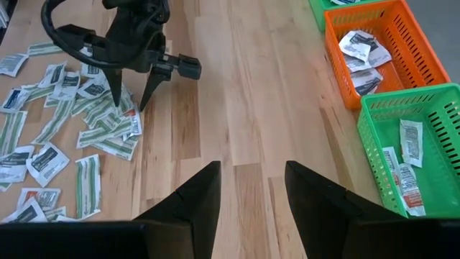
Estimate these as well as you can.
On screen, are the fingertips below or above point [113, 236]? above
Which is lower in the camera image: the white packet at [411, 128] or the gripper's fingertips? the gripper's fingertips
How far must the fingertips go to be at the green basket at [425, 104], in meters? 0.300
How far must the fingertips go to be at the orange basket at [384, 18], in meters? 0.374
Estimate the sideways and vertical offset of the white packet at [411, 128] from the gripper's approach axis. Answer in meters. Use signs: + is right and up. [0.221, -0.049]
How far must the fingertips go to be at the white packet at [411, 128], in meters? 0.295
